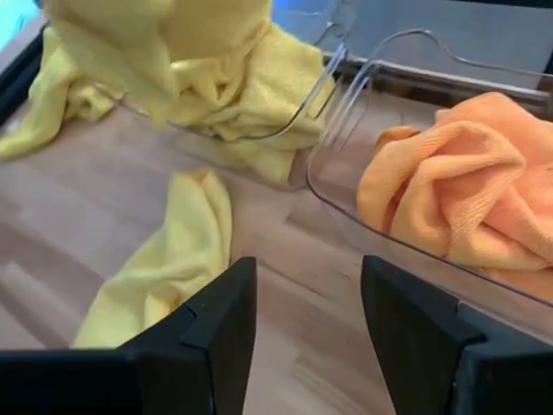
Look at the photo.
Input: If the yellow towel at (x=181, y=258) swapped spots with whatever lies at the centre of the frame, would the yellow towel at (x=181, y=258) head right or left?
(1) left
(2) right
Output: 2
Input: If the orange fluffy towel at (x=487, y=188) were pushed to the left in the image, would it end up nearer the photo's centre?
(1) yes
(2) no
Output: 1
